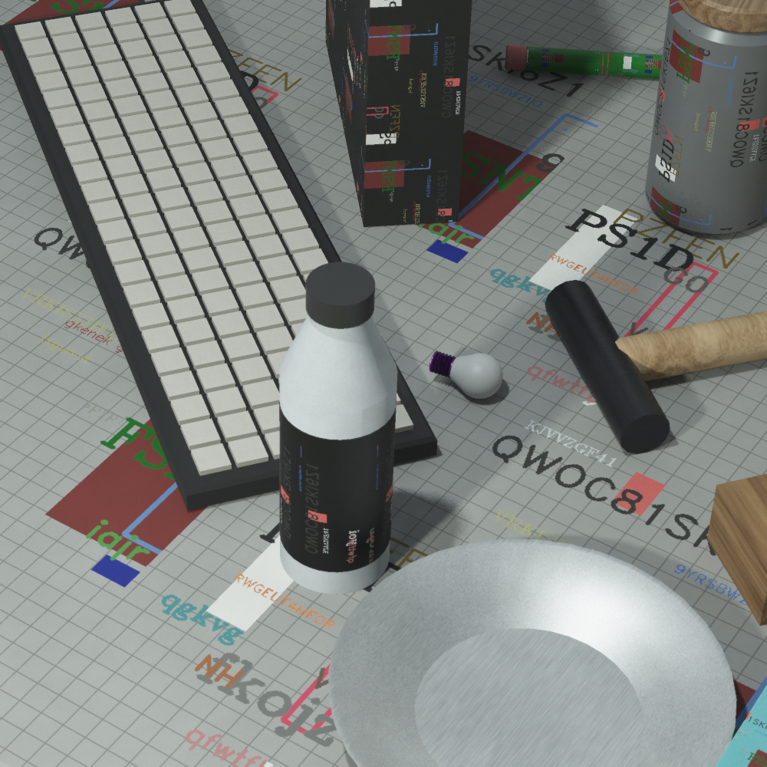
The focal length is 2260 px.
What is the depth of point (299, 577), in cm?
106.8
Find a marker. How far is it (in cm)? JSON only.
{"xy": [583, 61], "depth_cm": 139.0}
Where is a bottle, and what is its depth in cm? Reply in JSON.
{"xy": [337, 437], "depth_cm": 100.0}
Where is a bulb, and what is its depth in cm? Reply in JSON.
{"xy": [469, 373], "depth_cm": 115.9}
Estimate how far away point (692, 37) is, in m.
1.20
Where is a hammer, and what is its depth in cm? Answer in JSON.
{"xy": [644, 359], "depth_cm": 116.9}
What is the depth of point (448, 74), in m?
1.22
